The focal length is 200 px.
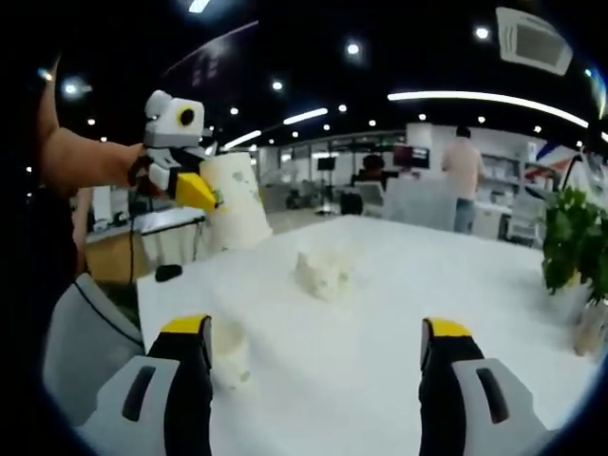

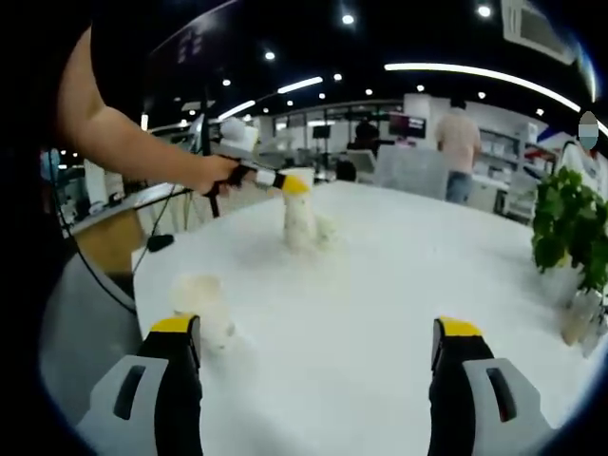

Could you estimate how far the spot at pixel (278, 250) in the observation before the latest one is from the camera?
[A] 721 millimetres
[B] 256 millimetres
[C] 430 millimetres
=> [A] 721 millimetres
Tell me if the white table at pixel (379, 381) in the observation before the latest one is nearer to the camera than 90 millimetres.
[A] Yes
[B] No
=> [B] No
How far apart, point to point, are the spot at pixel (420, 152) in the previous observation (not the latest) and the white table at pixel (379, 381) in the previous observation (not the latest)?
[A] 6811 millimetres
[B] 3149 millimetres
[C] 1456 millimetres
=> [B] 3149 millimetres
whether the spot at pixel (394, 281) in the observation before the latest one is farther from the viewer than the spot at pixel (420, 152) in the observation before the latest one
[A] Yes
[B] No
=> [B] No
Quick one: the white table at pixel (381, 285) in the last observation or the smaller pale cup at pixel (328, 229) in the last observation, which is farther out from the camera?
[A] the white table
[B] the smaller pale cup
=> [B] the smaller pale cup
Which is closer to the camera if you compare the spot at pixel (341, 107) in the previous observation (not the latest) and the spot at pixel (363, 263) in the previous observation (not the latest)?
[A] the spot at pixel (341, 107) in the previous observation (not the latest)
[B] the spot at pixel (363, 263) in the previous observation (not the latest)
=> [B] the spot at pixel (363, 263) in the previous observation (not the latest)
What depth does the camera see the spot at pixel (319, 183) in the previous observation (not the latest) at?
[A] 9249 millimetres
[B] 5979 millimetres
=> [B] 5979 millimetres
